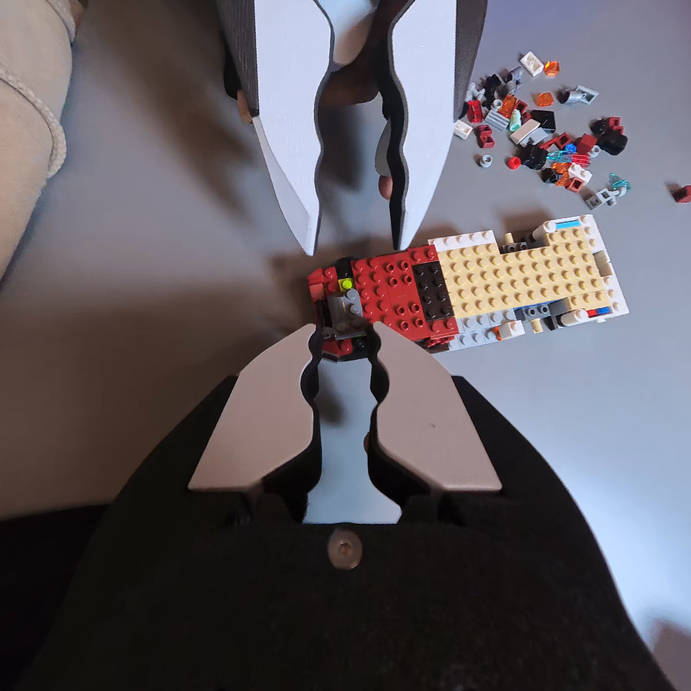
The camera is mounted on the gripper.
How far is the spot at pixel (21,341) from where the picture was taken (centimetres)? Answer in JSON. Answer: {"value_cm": 15.9}
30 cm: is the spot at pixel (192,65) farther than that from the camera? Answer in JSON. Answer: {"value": false}
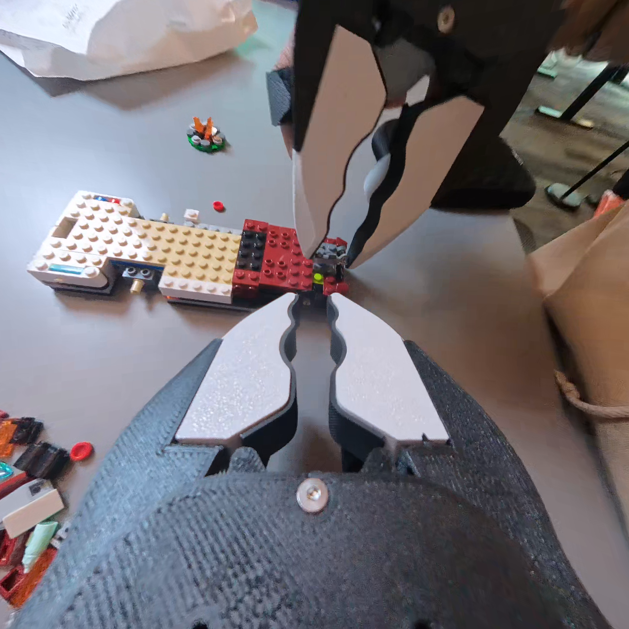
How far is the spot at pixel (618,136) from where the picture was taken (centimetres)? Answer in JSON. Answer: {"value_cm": 250.9}
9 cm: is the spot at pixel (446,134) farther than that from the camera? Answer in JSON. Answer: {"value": true}
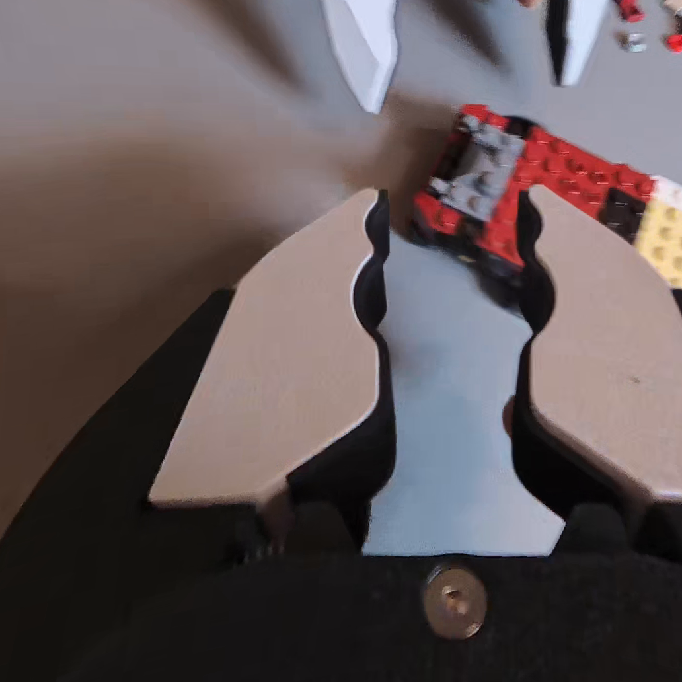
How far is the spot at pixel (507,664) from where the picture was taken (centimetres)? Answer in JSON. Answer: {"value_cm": 5.0}
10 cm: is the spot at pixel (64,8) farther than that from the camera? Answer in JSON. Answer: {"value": true}
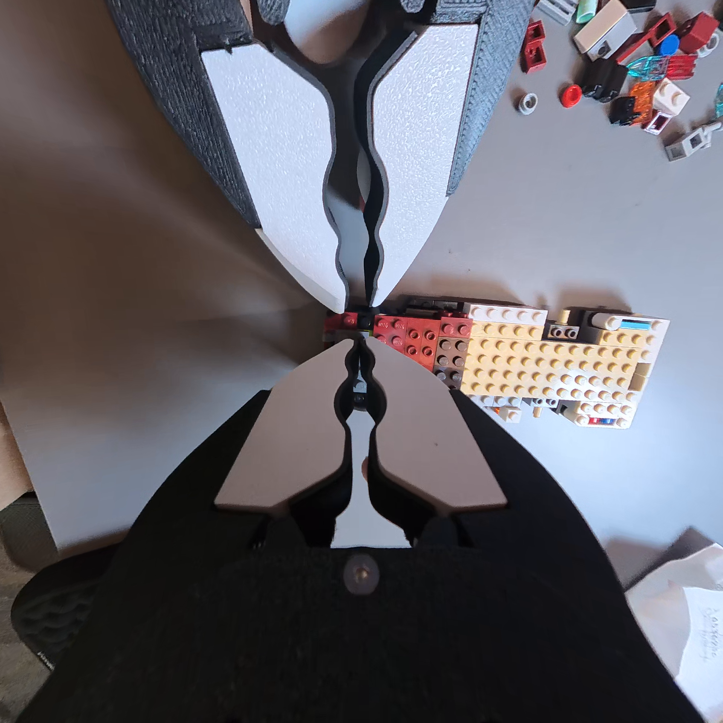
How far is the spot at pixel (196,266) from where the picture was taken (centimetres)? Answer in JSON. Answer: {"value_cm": 15.9}
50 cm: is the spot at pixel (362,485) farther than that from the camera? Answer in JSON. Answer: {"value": false}
